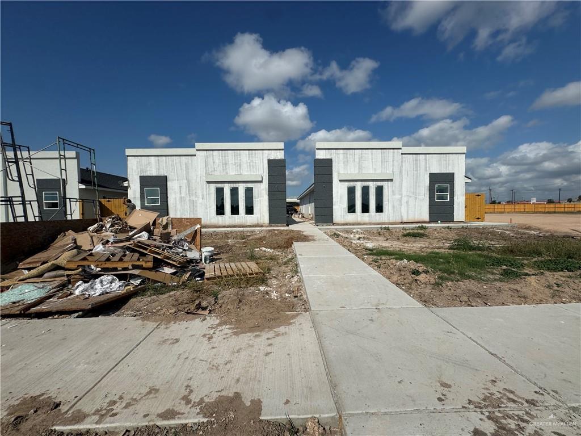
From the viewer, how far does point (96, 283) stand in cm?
522

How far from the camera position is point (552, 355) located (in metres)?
2.91

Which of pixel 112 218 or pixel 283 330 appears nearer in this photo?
pixel 283 330

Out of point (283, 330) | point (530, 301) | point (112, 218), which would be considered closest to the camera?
point (283, 330)

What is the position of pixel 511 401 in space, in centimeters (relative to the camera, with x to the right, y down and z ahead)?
(195, 162, 225)

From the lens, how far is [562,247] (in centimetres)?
854

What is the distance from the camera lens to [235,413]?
7.11 ft

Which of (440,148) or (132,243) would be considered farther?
(440,148)

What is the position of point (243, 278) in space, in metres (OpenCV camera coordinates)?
(-1.10, 1.40, 5.91)

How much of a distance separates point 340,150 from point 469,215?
12492mm

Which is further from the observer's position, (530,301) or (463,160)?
(463,160)

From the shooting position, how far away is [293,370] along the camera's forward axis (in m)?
2.71

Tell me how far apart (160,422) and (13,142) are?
41.2 ft

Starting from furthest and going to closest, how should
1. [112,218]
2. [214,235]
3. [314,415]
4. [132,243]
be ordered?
1. [214,235]
2. [112,218]
3. [132,243]
4. [314,415]

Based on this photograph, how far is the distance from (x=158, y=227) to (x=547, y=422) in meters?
10.4

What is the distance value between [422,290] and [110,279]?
21.4ft

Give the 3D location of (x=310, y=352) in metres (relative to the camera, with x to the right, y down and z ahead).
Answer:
(0.24, 1.60, 3.03)

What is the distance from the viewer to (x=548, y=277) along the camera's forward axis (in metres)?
5.77

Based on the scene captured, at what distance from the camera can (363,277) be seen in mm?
5902

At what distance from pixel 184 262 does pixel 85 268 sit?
2.03 meters

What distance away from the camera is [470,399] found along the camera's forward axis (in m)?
2.26

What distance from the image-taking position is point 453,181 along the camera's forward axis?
20734 millimetres

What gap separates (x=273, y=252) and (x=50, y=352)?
7.09 meters
